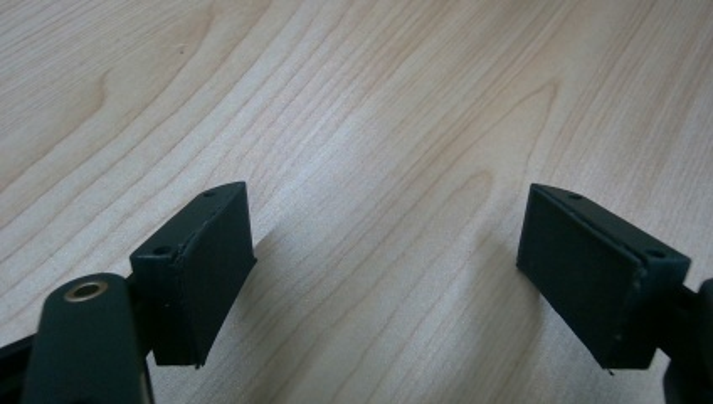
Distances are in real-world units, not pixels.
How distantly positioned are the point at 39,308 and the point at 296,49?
0.382ft

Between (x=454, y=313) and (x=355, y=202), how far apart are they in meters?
0.042

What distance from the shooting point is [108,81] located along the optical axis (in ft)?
0.438

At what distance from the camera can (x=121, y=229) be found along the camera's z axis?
10.8 cm

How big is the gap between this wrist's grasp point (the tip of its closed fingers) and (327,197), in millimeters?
21

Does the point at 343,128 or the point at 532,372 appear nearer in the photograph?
the point at 532,372

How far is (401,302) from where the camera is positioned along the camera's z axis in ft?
0.324

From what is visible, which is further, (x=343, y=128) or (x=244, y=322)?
(x=343, y=128)

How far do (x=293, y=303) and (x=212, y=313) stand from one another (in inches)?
1.25

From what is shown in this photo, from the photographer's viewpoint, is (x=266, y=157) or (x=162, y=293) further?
(x=266, y=157)

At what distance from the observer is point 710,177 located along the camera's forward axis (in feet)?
0.378

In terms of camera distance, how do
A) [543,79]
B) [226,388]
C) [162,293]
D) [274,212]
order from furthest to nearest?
[543,79] → [274,212] → [226,388] → [162,293]

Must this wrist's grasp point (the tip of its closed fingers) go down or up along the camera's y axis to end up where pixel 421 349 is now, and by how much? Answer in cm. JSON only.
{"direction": "down", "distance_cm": 3.1}

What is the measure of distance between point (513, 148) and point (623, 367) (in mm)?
72

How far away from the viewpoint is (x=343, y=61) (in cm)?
13.8

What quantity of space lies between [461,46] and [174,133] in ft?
0.365

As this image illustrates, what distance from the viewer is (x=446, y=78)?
134 millimetres

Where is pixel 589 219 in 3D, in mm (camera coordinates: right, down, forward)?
(46, 4, 71)

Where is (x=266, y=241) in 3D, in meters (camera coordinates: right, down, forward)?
(-0.026, 0.012, 0.107)

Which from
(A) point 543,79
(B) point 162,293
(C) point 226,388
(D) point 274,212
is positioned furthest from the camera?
(A) point 543,79

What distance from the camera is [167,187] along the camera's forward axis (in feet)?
0.376

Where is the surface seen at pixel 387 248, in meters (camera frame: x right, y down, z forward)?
(0.009, 0.014, 0.106)

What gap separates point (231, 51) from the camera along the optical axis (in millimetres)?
140

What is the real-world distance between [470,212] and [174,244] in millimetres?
82

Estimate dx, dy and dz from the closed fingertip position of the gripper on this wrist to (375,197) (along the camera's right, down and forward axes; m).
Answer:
(-0.004, -0.008, 0.000)

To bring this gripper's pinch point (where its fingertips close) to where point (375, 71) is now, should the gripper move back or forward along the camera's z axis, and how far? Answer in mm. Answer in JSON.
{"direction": "forward", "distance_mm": 23}

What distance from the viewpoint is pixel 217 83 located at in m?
0.133
